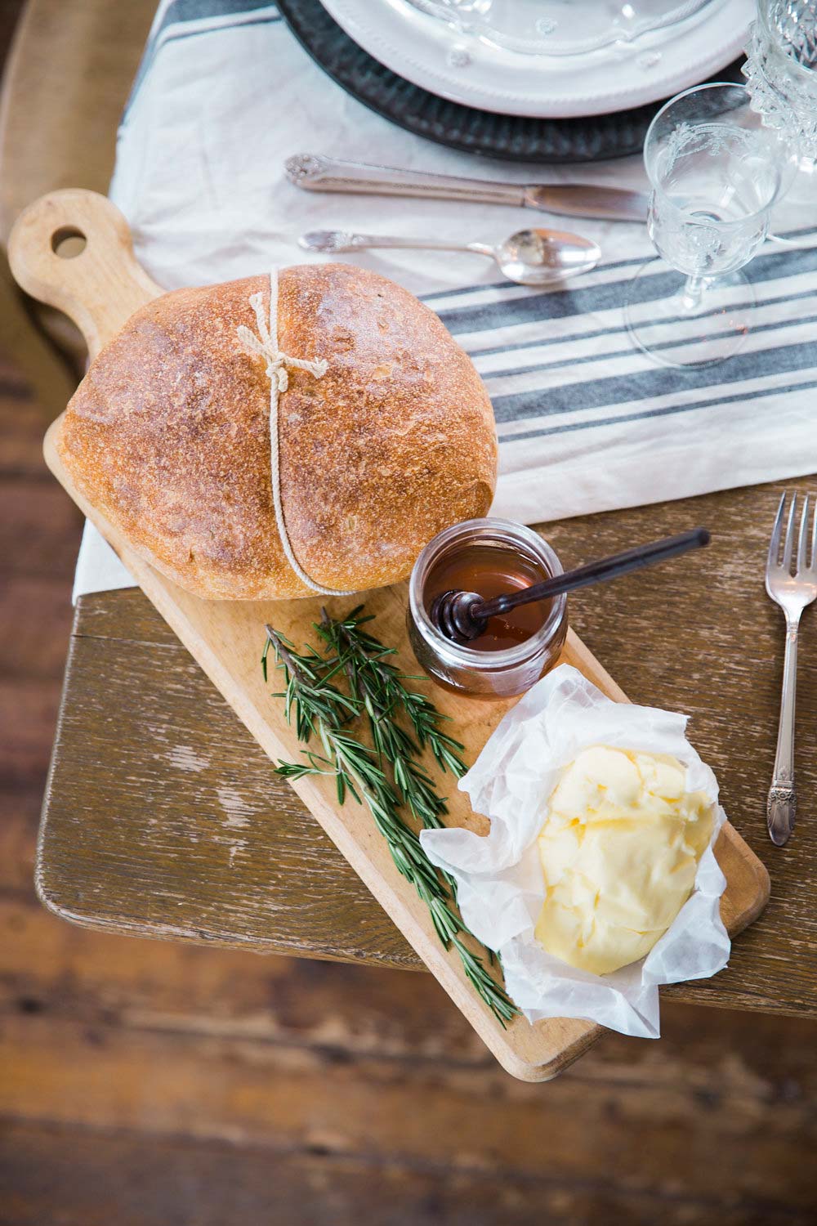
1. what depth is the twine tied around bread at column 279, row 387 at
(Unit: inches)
31.4 inches
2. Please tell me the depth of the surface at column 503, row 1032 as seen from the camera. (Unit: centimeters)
81.8 centimeters
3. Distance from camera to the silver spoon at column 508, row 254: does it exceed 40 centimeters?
yes
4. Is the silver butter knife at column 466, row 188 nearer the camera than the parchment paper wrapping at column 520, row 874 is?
no
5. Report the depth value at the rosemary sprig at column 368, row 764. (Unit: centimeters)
83.5 centimeters
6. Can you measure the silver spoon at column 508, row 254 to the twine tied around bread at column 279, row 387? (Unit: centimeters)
22.9 centimeters
